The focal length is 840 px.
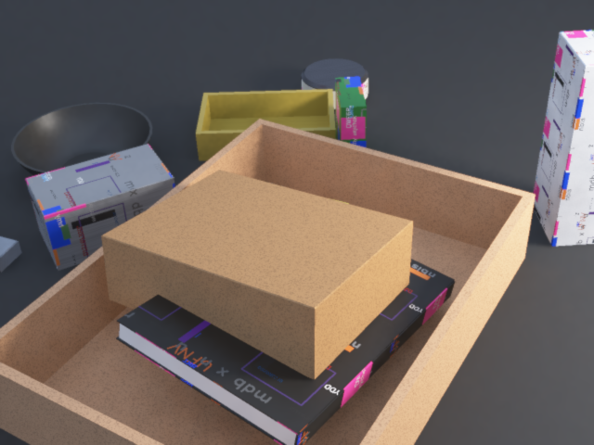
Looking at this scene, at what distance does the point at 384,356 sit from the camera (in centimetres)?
64.5

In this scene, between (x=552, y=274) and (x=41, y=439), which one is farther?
(x=552, y=274)

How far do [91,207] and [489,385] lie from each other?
39.8cm

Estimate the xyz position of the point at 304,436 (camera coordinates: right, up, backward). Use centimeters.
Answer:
(0.5, -14.4, -56.4)

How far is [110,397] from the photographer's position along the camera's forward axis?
0.679 metres

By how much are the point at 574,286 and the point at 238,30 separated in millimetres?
694

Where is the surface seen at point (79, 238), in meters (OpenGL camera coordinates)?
(-0.210, -0.016, -0.807)

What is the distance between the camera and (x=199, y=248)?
2.113 ft

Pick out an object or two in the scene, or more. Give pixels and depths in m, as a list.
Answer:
- bowl (79, 135): 0.994 m

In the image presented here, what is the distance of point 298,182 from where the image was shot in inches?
35.43

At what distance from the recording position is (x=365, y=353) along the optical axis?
2.069 ft

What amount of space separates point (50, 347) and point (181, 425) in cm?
13.0

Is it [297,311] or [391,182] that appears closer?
[297,311]

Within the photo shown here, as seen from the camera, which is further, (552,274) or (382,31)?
(382,31)

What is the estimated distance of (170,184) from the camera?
0.824m

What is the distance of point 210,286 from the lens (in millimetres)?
619

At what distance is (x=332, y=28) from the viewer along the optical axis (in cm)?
125.6

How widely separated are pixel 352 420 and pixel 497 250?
0.186 meters
